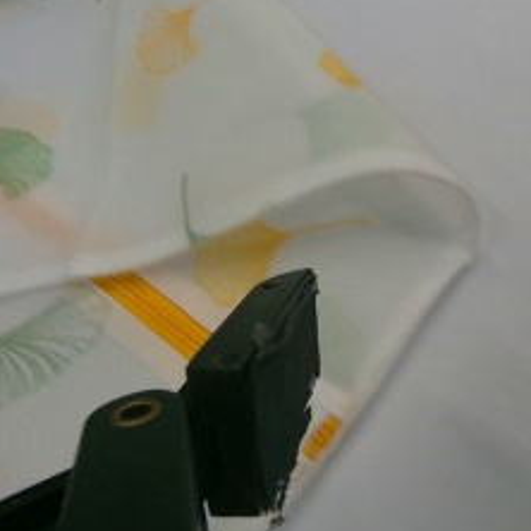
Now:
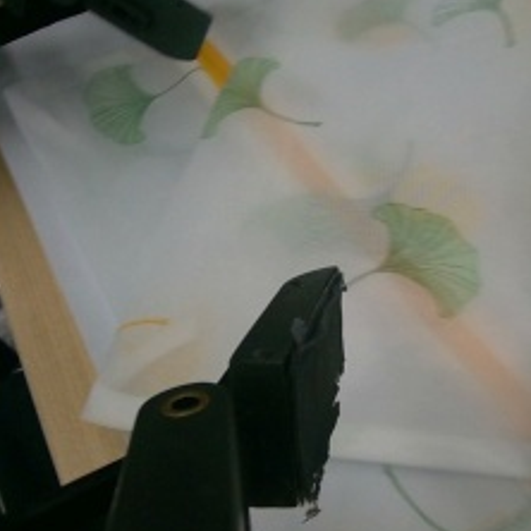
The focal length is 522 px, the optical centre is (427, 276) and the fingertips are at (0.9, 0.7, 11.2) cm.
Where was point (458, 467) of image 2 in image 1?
out of view
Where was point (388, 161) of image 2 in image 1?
out of view
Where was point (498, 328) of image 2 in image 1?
[59, 196]
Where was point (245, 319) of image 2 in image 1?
out of view
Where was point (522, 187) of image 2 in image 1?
[99, 98]
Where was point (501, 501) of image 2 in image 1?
[33, 306]
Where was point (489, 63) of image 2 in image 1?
[83, 18]
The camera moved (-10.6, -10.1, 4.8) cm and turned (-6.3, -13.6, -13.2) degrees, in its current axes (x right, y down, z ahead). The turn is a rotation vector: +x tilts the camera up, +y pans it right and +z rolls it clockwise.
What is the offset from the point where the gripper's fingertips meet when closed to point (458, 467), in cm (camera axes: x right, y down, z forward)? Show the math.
In image 1: out of view, so can't triangulate
Depth by eye ≈ 15.7 cm
Right of the camera = (x - centre x) · depth / focal length = (458 - 427) · 15.7 / 522 = 0.9 cm
Down from the camera = (y - centre y) · depth / focal length = (467 - 276) · 15.7 / 522 = 5.7 cm
From the fingertips = (right, down, depth) - fingertips = (0.9, 5.7, 15.7) - (0.9, 0.7, 11.2) = (0.0, 5.0, 4.5) cm
If I closed now, would that point be between the fingertips? no
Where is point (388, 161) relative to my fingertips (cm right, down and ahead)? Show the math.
In image 1: out of view, so can't triangulate
Depth by eye ≈ 22.4 cm
Right of the camera = (x - centre x) · depth / focal length = (388 - 427) · 22.4 / 522 = -1.7 cm
Down from the camera = (y - centre y) · depth / focal length = (161 - 276) · 22.4 / 522 = -4.9 cm
From the fingertips = (right, down, depth) - fingertips = (-1.7, -4.9, 22.4) - (0.9, 0.7, 11.2) = (-2.6, -5.6, 11.2) cm
If I closed now, would that point be between the fingertips? no
